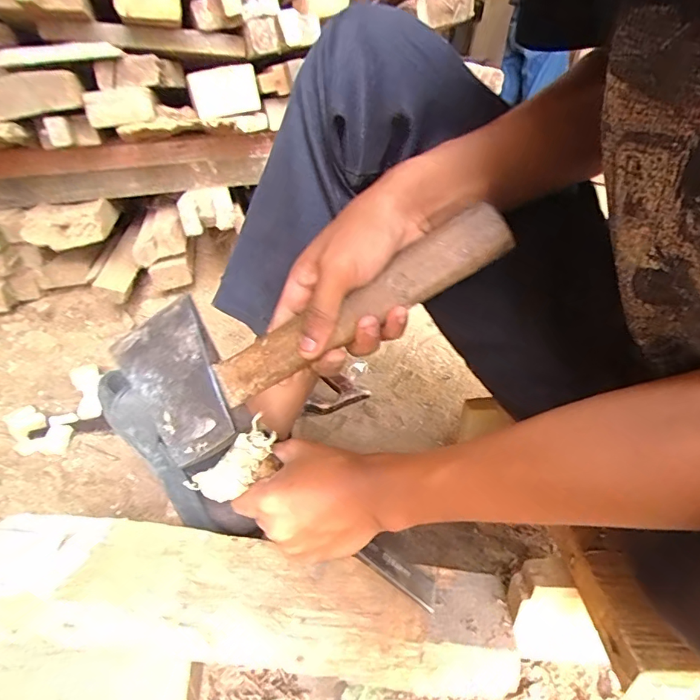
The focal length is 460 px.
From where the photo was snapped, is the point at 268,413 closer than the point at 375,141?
No

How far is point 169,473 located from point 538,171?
43.0 centimetres

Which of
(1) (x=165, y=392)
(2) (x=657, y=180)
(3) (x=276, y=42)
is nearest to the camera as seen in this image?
(2) (x=657, y=180)

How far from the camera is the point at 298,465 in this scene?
0.33 metres

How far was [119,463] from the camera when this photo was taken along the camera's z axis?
63.8cm

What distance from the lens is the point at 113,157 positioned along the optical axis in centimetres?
91.4

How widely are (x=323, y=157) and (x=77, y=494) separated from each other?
51.0cm

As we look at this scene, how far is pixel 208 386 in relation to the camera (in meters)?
0.31

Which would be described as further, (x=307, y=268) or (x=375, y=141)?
(x=375, y=141)

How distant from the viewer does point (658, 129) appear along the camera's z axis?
17.1 cm

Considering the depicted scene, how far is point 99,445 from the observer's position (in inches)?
26.51

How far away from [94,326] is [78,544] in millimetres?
672

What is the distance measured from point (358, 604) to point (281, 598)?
59 millimetres

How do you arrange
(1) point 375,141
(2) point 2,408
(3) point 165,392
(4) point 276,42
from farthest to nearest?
(4) point 276,42
(2) point 2,408
(1) point 375,141
(3) point 165,392

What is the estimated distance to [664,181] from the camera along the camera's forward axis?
0.571ft

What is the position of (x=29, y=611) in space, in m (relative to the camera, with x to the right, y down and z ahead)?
(-0.228, 0.186, 0.329)

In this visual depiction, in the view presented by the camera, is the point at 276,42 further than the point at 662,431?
Yes

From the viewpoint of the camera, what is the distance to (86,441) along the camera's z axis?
2.215 feet

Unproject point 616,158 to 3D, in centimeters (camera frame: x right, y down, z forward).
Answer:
(11.3, -8.1, 19.6)

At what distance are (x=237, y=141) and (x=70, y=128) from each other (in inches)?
13.19

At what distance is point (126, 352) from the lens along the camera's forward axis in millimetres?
330

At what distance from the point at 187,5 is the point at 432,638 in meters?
1.01

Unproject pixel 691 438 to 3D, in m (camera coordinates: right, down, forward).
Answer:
(0.137, 0.036, 0.186)
